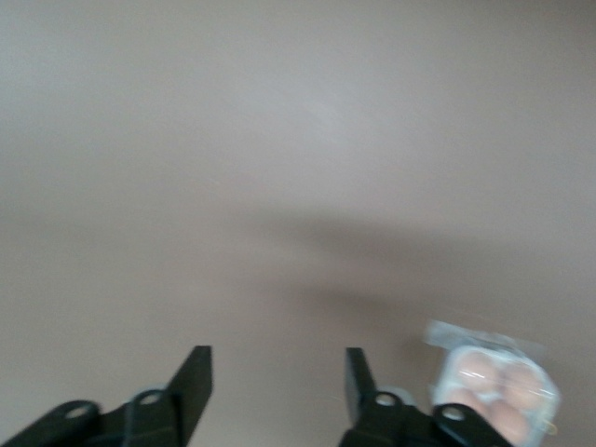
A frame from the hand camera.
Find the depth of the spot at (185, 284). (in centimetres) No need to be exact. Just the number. 45
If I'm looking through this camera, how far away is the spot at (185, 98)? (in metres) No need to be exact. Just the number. 0.41
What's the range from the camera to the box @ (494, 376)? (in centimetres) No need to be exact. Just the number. 40
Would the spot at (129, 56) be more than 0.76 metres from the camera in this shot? No
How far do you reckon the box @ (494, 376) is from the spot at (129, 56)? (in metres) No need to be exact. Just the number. 0.54
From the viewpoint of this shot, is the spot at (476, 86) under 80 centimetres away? Yes
